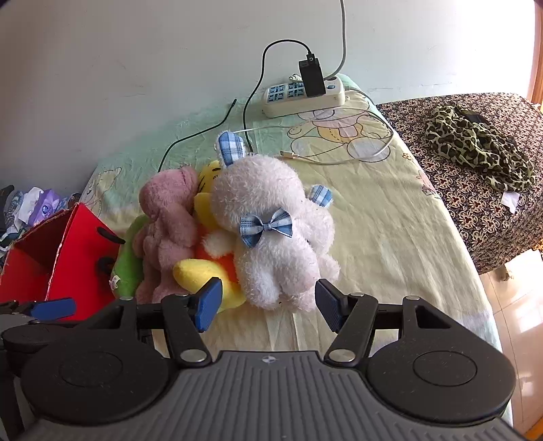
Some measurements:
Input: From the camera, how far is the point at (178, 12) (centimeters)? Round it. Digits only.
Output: 38
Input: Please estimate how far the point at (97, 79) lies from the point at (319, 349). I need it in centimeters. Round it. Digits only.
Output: 73
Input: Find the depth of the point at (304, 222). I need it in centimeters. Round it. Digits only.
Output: 23
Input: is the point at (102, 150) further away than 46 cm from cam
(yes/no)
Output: yes
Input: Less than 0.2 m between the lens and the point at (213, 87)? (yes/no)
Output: no
